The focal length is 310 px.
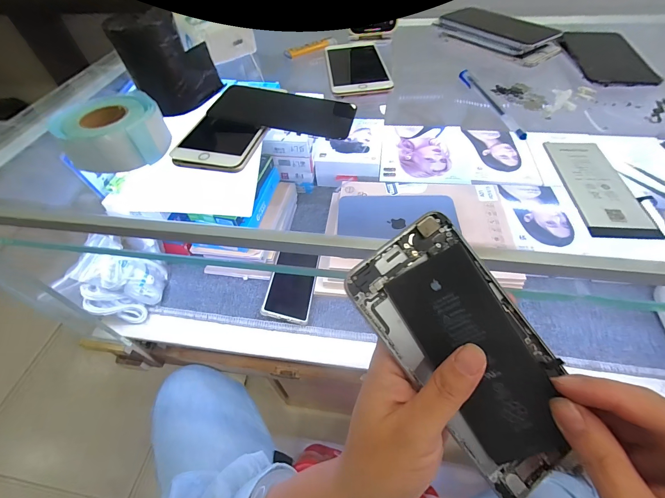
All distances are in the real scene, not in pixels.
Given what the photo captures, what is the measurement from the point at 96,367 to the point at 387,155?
1.30m

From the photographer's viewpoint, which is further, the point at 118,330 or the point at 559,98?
the point at 118,330

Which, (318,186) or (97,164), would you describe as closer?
(97,164)

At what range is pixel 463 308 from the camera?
0.17 m

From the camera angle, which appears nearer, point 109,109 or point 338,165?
point 109,109

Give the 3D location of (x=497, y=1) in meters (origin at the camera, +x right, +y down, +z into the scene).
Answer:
(0.793, -1.194, 1.481)

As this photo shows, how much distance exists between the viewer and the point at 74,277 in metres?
0.45

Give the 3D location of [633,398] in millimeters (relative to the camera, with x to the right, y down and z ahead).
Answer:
(134, 67, 137)

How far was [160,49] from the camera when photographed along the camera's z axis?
0.33 m

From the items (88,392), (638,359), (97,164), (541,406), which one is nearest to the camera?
(541,406)

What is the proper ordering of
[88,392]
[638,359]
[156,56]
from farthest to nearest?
[88,392]
[638,359]
[156,56]

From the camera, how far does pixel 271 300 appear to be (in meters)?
0.49

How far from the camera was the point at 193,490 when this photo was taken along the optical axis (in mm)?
249

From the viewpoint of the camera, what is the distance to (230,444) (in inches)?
17.76

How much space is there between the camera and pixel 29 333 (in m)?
1.12

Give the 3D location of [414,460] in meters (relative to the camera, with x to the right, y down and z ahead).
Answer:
(0.040, 0.104, 0.151)

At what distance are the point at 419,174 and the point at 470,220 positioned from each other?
0.16 m

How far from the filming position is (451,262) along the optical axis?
167 millimetres

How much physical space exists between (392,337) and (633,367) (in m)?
0.46

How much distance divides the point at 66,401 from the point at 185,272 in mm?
1066

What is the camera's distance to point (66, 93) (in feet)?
1.41

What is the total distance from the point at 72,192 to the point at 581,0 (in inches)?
72.26

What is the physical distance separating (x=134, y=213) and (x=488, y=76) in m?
0.74
